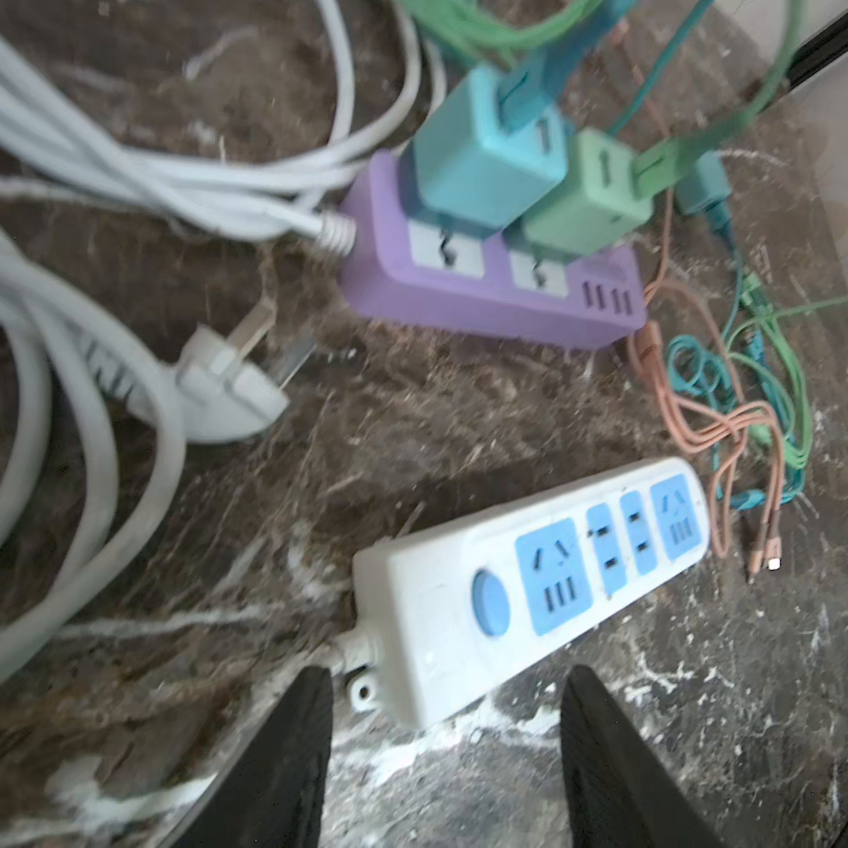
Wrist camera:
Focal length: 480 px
What about the loose white three-pin plug at (227, 396), within 20 centimetres of the jaw tips? Return a boolean.
=> True
The purple power strip at (478, 301): lateral and vertical shift needed to align the TCP? No need to be exact. Use a full sentence.
=> The gripper is lined up with the purple power strip at (478, 301) once it moves 2 centimetres right and 4 centimetres up.
What's the along-axis gap between the gripper tips and the green charger at (587, 198)? No need to be exact. Use a full sentence.
=> Counting only the direction the gripper points, the green charger at (587, 198) is ahead of the jaw tips by 12 centimetres.
Work out how far left or right the green charger at (587, 198) is from the claw. No need to be exact. Use a full sentence.
=> The left/right gap between the gripper fingers and the green charger at (587, 198) measures 5 centimetres right.
Determine whether the teal charger at (485, 161) is positioned to the right of the gripper in the frame. Return a boolean.
=> True
